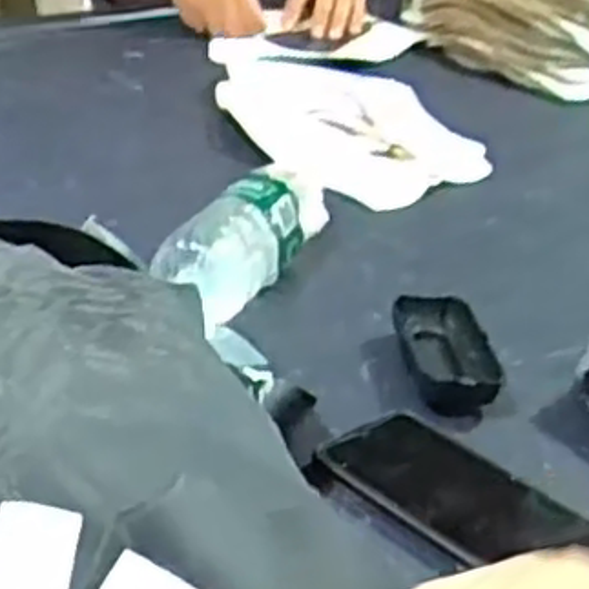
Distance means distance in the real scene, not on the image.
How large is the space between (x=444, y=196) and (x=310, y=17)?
1.444 ft

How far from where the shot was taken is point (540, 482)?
59.6cm

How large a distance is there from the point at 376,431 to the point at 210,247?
0.623 ft

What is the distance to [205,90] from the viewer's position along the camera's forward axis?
114.2cm

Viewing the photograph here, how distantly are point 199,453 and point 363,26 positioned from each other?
971 mm

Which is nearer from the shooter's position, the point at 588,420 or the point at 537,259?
the point at 588,420

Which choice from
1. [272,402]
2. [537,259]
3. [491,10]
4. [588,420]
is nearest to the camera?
[272,402]

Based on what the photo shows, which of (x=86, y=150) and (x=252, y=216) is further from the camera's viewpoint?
(x=86, y=150)

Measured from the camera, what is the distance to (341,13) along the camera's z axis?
1.331 metres

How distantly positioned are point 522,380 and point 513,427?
0.068 metres

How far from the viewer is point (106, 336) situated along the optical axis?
19.43 inches

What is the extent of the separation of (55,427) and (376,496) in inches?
7.97

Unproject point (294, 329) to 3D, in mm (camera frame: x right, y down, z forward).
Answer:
(0, 24, 756)

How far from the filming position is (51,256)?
58.4cm

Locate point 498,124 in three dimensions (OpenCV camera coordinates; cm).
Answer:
(20.0, -16.3, 114.2)

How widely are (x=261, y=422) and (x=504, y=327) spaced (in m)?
0.341

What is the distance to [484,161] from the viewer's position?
1.039 meters

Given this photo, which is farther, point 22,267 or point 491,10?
point 491,10

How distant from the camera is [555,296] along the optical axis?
80.5 cm

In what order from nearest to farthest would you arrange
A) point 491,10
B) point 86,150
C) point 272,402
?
point 272,402 < point 86,150 < point 491,10

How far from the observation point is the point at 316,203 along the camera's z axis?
882 millimetres

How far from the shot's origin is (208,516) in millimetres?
413

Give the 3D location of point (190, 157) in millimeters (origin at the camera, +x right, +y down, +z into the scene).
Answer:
(-93, -119, 1022)
